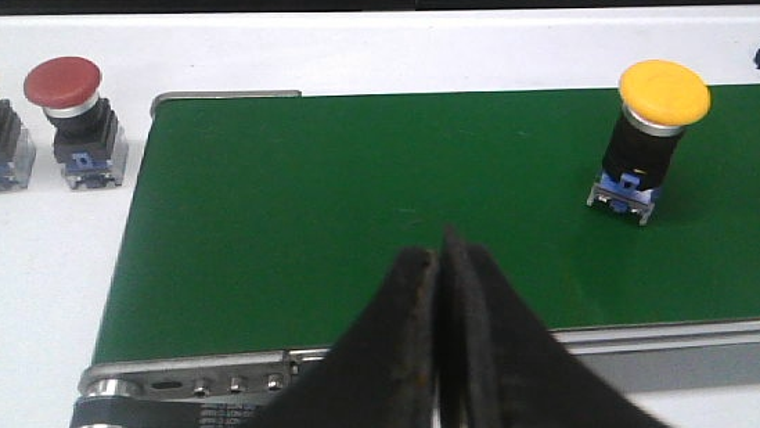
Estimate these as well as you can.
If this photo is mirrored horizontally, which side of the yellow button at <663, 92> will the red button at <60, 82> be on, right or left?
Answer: Right
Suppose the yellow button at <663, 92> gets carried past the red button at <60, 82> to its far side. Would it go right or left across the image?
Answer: Left
